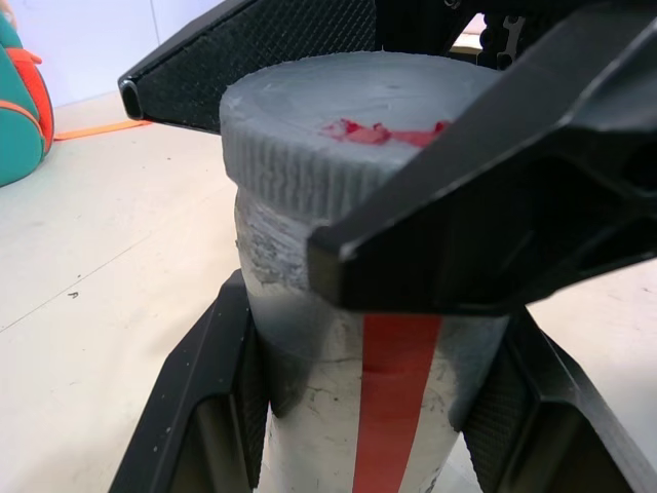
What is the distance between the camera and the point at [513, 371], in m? Somewhere near 0.061 meters.
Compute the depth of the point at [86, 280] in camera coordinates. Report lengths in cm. About 28.2 centimeters.
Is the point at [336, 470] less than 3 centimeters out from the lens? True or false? False.
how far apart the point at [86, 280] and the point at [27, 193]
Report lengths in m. About 0.181 meters, straight-line.
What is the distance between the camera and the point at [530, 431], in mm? Roughly 59 millimeters.
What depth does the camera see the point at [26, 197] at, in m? Looks like 0.384 meters.
